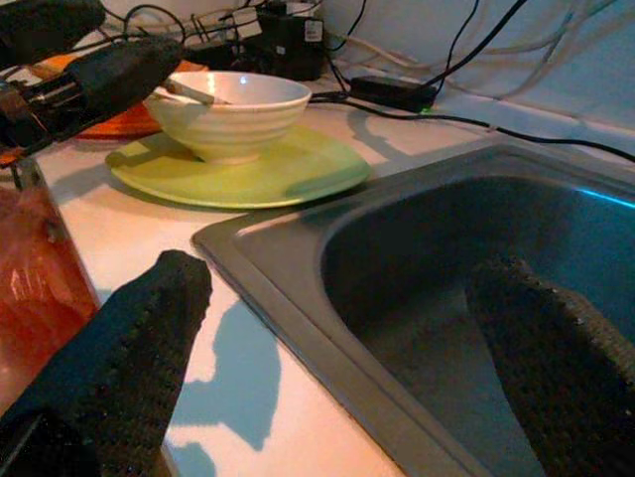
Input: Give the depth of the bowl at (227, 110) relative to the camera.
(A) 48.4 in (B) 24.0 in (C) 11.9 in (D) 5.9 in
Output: (C) 11.9 in
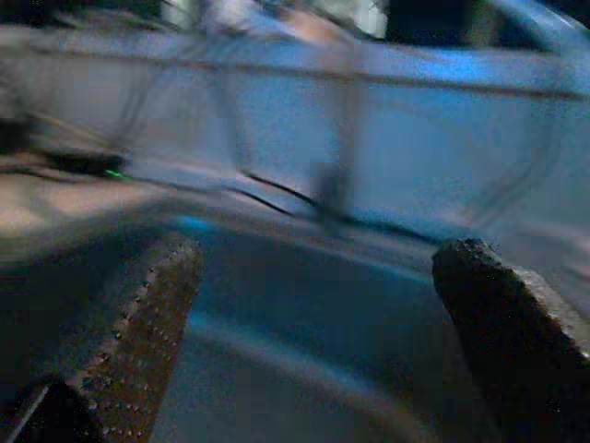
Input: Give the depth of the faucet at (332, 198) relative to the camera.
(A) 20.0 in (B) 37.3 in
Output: (A) 20.0 in
